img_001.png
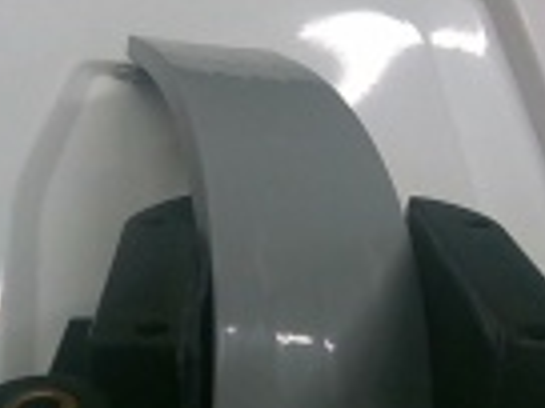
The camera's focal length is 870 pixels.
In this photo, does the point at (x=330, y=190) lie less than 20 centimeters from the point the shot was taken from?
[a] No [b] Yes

[b]

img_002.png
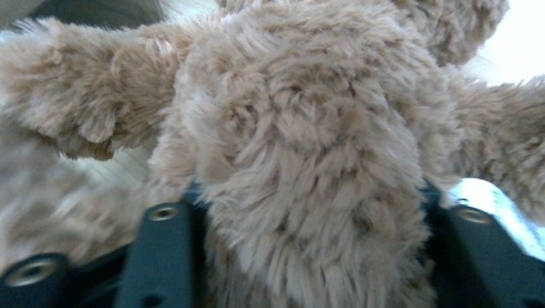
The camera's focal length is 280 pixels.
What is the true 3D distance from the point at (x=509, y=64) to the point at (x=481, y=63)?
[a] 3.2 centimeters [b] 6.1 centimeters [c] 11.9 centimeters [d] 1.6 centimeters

[d]

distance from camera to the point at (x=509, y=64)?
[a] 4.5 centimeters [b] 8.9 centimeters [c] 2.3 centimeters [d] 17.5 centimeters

[d]

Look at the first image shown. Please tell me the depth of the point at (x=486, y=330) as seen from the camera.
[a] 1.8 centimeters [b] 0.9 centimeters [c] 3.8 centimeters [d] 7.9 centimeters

[d]

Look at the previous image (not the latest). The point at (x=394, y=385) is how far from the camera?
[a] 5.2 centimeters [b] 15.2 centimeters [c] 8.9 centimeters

[c]

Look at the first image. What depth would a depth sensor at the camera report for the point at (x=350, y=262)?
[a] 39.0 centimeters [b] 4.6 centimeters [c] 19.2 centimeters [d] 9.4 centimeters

[d]

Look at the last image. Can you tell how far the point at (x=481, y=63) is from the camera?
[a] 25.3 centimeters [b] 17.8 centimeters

[b]

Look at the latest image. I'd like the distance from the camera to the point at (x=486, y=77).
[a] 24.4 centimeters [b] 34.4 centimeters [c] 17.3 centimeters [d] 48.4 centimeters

[c]

